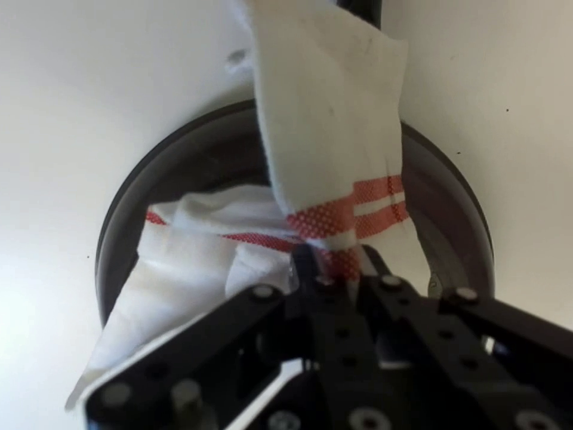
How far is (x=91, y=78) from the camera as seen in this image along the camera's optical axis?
30.6 centimetres

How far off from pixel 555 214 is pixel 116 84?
0.351 m

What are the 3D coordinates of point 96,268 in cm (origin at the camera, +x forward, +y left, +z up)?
(34.5, 15.5, -4.4)

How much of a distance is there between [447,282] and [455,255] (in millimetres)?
20

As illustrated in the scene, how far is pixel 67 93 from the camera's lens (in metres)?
0.308

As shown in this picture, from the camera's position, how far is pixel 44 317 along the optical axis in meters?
0.363

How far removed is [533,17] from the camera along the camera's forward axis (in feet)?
1.038

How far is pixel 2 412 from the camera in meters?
0.389

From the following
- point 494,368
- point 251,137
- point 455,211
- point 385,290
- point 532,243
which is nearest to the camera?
point 494,368

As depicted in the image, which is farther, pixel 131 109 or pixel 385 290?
pixel 131 109

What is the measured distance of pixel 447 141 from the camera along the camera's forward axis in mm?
340

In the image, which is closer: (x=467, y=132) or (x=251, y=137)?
(x=251, y=137)

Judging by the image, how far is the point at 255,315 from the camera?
0.362ft

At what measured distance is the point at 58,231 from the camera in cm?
34.1

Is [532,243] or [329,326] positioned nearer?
[329,326]

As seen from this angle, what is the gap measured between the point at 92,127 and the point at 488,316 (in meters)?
0.294

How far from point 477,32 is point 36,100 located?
1.046 feet

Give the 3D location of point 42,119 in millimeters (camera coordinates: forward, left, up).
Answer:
(313, 182, 71)

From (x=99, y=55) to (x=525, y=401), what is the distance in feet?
1.041

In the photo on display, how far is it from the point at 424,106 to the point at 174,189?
19.1 centimetres

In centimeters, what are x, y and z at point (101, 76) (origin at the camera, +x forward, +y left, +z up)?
(30.6, 13.3, 10.0)

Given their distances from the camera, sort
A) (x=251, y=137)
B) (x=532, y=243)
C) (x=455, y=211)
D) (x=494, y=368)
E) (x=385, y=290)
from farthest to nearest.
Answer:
(x=532, y=243), (x=455, y=211), (x=251, y=137), (x=385, y=290), (x=494, y=368)

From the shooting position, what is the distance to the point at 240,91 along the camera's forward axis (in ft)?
1.033
